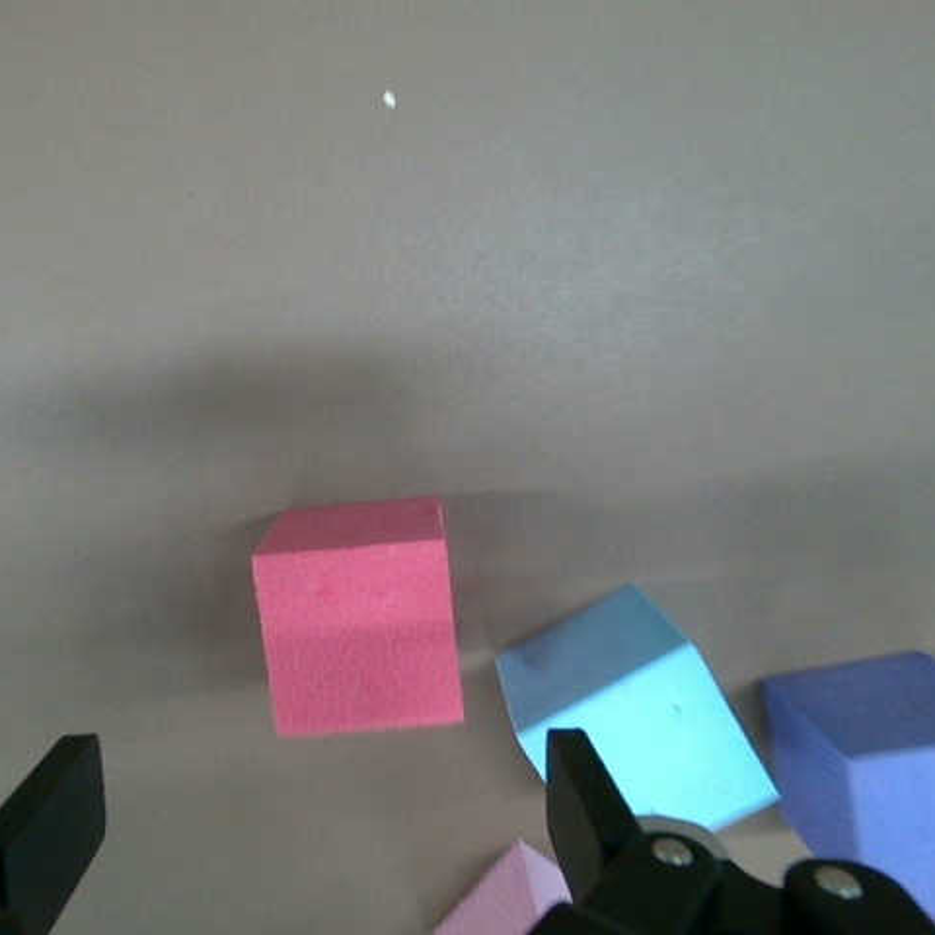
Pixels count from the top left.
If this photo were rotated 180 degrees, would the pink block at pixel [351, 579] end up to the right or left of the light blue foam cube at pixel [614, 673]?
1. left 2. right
2.
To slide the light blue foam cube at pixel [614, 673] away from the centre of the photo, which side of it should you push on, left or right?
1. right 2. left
2.
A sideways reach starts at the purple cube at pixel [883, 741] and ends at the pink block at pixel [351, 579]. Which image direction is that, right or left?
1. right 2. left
2.
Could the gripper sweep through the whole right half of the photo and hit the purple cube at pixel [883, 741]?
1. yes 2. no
1.
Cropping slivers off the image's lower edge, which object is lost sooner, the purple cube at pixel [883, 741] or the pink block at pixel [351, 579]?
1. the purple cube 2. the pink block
1.
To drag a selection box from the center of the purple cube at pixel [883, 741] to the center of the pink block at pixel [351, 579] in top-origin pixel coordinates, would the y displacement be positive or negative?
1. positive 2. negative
2.
